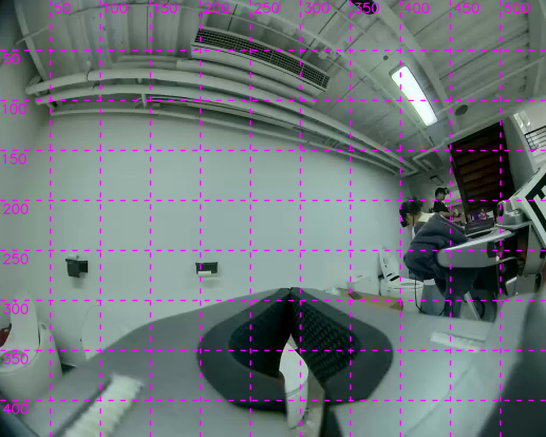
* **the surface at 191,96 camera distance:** 1.11 m
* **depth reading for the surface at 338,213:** 1.95 m
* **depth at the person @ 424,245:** 0.15 m
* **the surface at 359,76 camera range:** 1.21 m
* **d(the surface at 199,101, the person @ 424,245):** 1.87 m
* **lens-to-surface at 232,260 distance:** 1.35 m
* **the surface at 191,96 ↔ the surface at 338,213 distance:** 2.04 m
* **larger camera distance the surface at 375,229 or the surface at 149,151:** the surface at 375,229
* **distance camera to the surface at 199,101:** 1.28 m
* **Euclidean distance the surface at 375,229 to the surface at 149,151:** 3.06 m
